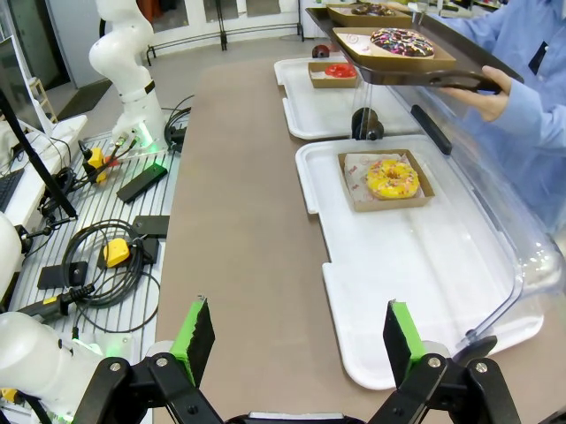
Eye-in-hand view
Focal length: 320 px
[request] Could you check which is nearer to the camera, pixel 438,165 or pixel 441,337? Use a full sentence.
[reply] Of pixel 438,165 and pixel 441,337, nearest the camera position is pixel 441,337.
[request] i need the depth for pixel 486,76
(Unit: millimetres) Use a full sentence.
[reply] Measured from the camera, pixel 486,76 is 348 millimetres away.
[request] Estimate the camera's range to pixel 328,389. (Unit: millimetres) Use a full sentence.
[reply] Pixel 328,389 sits 340 millimetres from the camera.
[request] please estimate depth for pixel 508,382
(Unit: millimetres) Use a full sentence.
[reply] The z-distance from the camera to pixel 508,382 is 306 millimetres.
